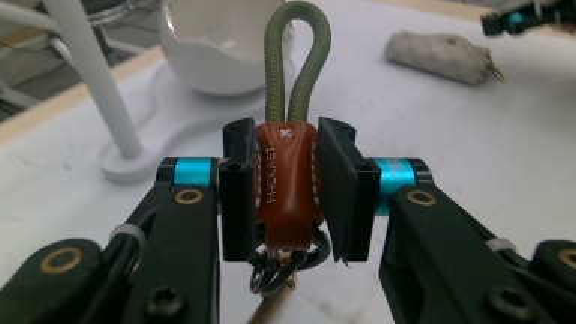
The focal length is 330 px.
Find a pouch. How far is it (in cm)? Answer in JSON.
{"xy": [441, 54], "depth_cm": 36.4}
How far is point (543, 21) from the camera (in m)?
0.301
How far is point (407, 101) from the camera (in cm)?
34.5
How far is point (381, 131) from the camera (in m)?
0.313
